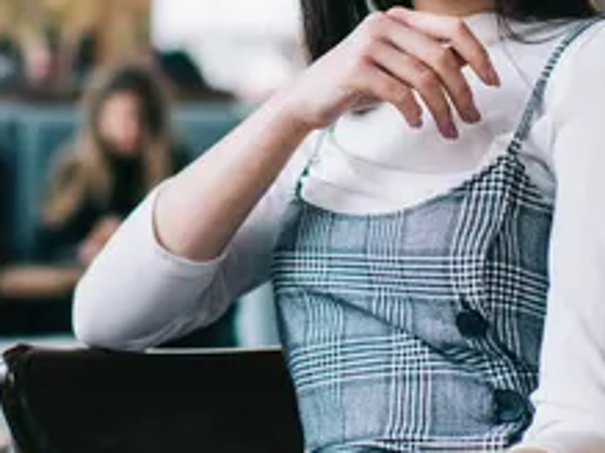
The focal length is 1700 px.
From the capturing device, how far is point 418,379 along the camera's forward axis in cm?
133

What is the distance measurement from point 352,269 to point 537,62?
0.23 metres

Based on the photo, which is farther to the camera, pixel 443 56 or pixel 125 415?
pixel 125 415

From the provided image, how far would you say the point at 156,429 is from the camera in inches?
58.1

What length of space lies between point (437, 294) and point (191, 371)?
27 cm

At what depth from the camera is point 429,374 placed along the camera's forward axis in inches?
52.3

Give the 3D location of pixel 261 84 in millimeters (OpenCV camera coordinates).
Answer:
(-261, -895, 10647)

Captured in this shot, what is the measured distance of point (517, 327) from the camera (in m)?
1.33

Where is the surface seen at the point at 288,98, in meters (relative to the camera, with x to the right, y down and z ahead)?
(-0.01, -0.10, 1.31)

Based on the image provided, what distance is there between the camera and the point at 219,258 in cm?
146

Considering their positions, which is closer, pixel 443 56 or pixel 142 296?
pixel 443 56

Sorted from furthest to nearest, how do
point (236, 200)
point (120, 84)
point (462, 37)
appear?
point (120, 84) → point (236, 200) → point (462, 37)

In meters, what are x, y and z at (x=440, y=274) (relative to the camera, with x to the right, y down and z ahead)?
(0.11, 0.04, 1.32)

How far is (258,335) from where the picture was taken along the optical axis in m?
3.17

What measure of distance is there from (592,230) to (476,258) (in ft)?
0.37

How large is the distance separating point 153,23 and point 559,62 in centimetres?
807

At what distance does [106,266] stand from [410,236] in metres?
0.29

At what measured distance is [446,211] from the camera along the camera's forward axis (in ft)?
4.38

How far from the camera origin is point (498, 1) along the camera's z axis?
59.0 inches

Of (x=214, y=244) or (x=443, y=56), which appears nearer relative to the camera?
(x=443, y=56)

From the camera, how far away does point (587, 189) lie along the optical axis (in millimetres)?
1254

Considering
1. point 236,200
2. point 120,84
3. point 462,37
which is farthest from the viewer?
point 120,84

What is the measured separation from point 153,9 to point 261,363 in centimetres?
804
